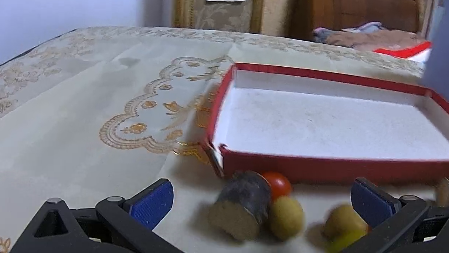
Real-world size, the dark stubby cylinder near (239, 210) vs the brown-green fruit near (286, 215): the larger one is the dark stubby cylinder.
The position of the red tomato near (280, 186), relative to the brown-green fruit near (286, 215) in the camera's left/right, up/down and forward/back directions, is 0.003 m left, 0.013 m up and 0.025 m forward.
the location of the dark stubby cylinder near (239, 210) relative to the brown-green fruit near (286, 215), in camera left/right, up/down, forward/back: 0.029 m left, 0.007 m up and 0.009 m back
